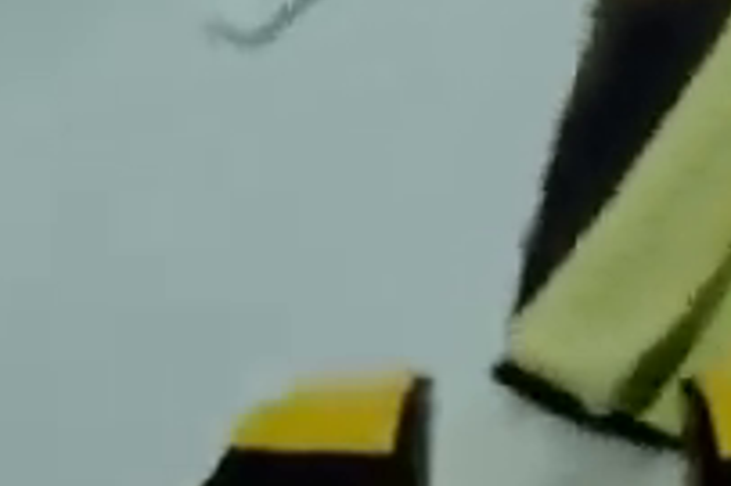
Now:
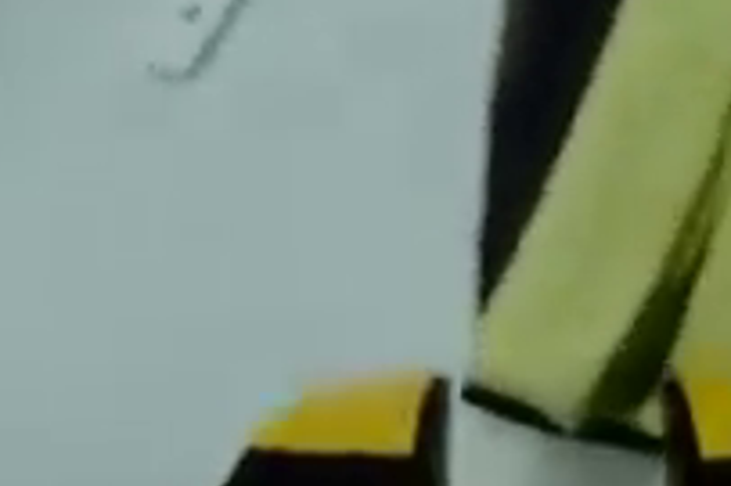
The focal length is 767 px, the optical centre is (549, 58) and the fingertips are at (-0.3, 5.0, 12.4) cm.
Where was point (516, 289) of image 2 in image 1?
[563, 286]
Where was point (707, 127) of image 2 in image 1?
out of view
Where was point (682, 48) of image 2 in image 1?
out of view
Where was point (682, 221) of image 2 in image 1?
[726, 249]
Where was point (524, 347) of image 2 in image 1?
[559, 338]
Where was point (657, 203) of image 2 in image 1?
[704, 231]
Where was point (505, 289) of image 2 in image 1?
[553, 284]
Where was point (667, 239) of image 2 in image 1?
[710, 263]
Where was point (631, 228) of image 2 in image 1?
[677, 250]
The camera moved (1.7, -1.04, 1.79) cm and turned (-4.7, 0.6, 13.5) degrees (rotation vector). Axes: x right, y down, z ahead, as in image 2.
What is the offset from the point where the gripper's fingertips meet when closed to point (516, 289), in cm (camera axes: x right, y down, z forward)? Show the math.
In image 1: (563, 286)
Lens distortion: small
With the camera's turn undone = (563, 286) rotated by (4.7, -0.6, -13.5) degrees = (599, 211)
Disparity in x = 599 - 516 = 83 px
Pixels from centre = 599 - 549 = 50 px
Depth = (focal length * move right - pixels from centre * move ahead) / disparity = (767 * 1.7 - 50 * 1.79) / 83 = (1303.9 - 89.5) / 83 = 1214.4 / 83 = 14.6 cm
Right of the camera ~ -0.6 cm
Down from the camera ~ 4.6 cm
From the fingertips = (right, down, depth) - fingertips = (-0.6, 4.6, 14.6) - (-0.3, 5.0, 12.4) = (-0.3, -0.4, 2.2) cm
Between the fingers? no
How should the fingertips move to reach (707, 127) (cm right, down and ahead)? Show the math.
In image 1: out of view, so can't triangulate
Depth by eye ~ 14.7 cm
Right of the camera = (x - centre x) * depth / focal length = (707 - 549) * 14.7 / 767 = 3.0 cm
Down from the camera = (y - centre y) * depth / focal length = (127 - 58) * 14.7 / 767 = 1.3 cm
From the fingertips = (right, down, depth) - fingertips = (3.0, 1.3, 14.7) - (-0.3, 5.0, 12.4) = (3.3, -3.7, 2.3) cm
Between the fingers? no
